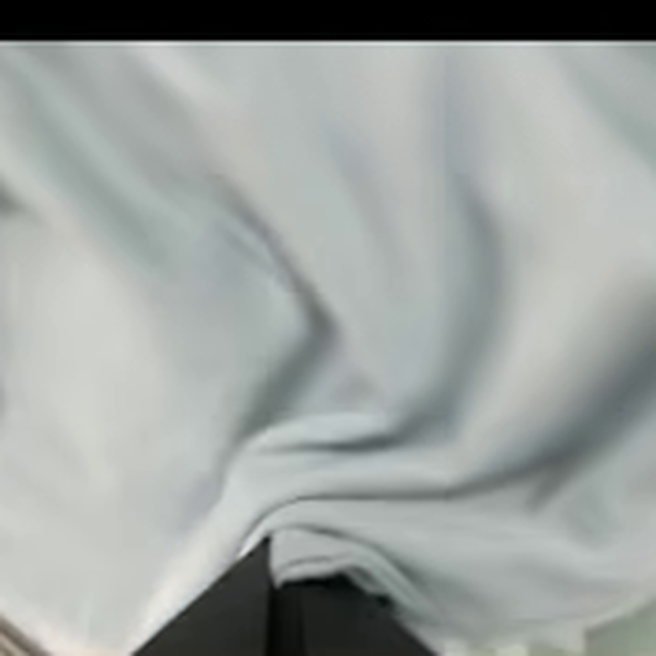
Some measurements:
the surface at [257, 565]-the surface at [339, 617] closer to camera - the surface at [339, 617]
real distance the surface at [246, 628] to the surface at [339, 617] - 1.7 cm
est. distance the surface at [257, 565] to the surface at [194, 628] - 3.4 cm
